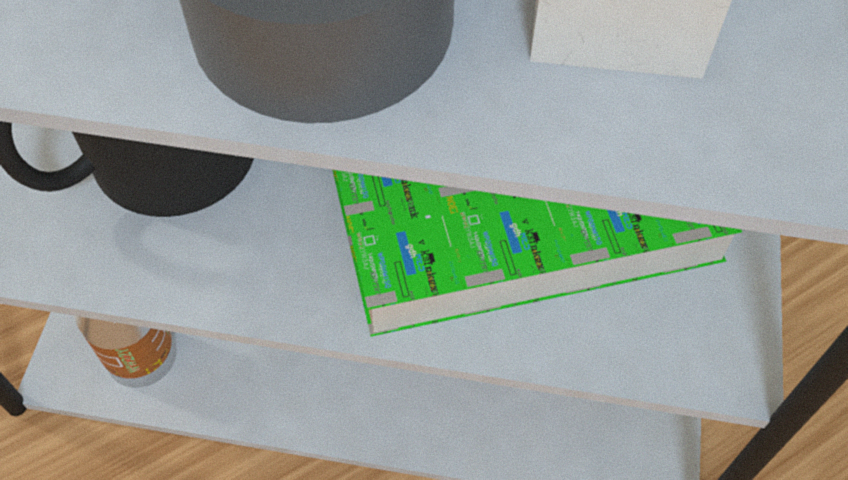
how much farther is pixel 644,261 compared to pixel 130,46
[cm] Digits only.
12
Is it pixel 157,379 or pixel 495,183 that's farther from the camera?
pixel 157,379
Is it more than 30 cm from the camera to pixel 354,431?
yep
Pixel 86,125 closer than 70 cm to the lens?
yep
Could you work out the distance between pixel 354,431 and pixel 495,183? [cm] Digits only.
33
